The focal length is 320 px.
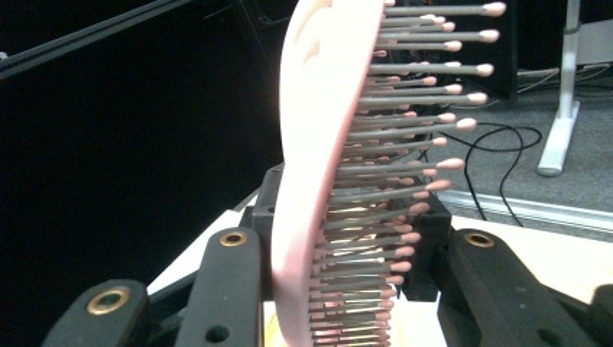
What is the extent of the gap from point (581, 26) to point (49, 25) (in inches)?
67.57

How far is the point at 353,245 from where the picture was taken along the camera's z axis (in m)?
0.07

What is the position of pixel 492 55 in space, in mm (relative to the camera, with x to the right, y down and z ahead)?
(836, -526, 1398)

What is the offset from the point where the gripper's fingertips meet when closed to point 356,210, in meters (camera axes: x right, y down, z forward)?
(0.003, 0.002, -0.039)

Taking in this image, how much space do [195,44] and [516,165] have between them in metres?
1.32

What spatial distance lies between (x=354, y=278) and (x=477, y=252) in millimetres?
28

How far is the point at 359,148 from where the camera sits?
0.07m

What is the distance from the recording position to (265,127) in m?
1.50

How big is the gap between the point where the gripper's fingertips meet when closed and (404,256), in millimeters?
40

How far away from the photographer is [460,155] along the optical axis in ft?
4.62

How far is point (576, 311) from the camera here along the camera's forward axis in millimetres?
60

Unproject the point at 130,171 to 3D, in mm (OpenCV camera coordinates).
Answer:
(-584, -6, 1046)

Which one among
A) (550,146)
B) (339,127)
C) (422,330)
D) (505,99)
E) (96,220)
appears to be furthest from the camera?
(505,99)

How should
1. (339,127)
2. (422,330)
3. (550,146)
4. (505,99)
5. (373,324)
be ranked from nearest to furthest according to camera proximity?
(339,127)
(373,324)
(422,330)
(550,146)
(505,99)

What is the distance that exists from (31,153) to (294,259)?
1077mm

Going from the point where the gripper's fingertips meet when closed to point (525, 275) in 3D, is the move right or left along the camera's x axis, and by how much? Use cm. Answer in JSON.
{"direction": "right", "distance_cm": 3.4}

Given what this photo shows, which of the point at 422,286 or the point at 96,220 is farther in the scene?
the point at 96,220

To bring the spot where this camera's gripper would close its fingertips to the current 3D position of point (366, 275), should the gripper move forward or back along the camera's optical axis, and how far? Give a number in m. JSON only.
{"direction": "back", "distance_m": 0.036}

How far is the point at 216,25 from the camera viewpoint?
1.22 m

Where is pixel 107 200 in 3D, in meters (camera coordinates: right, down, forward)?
(-0.633, 0.087, 1.000)

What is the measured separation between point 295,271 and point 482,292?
0.04 meters

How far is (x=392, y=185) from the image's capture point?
0.245 feet

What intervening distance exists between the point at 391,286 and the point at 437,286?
0.039 feet

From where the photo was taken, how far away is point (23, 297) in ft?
2.83

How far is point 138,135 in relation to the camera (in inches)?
41.26

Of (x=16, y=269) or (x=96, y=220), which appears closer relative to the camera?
(x=16, y=269)
